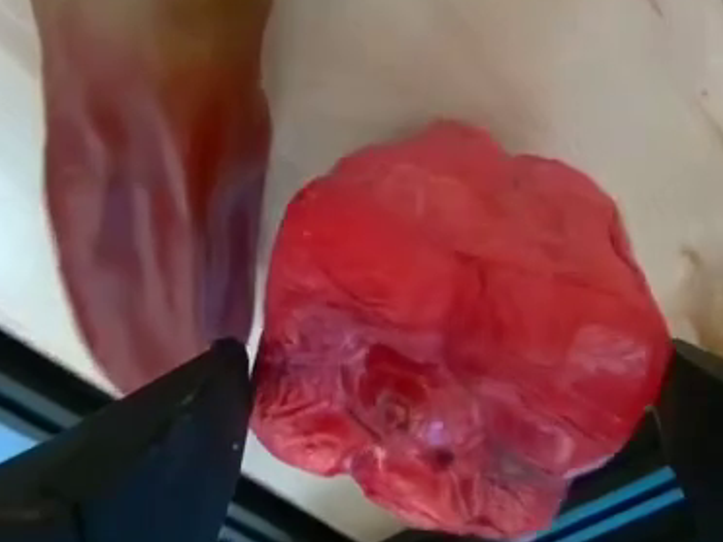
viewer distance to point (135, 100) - 109mm
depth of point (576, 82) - 129mm
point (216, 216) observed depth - 127mm
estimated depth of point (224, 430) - 90mm
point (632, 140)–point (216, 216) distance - 92mm
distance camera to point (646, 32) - 122mm
